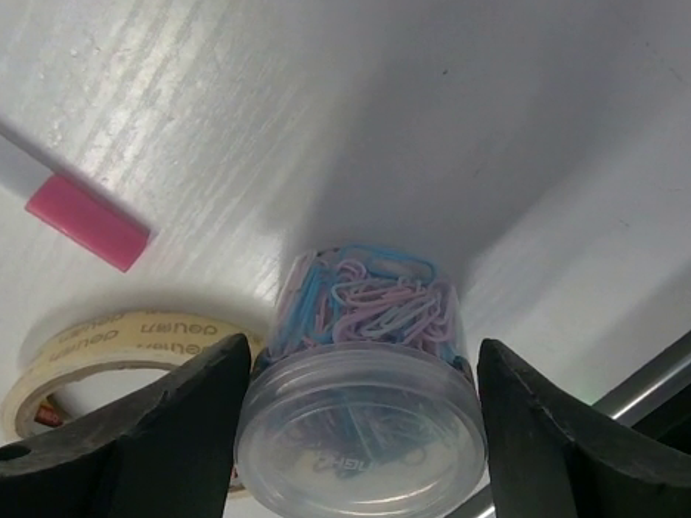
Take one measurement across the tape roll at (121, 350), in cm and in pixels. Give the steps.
True size ≈ 6.8 cm
Opposite edges: (3, 402), (195, 314)
Size in the image = √((195 − 3)² + (402 − 314)²) = 211 px
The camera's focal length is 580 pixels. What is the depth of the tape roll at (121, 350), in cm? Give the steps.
Depth = focal length × true size / size in the image = 580 × 6.8 / 211 = 18.7 cm
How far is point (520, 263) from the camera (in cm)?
16.9
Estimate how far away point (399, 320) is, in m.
0.141
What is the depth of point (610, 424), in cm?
9.2
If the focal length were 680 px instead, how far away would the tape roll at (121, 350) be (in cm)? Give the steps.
Depth = focal length × true size / size in the image = 680 × 6.8 / 211 = 21.9 cm
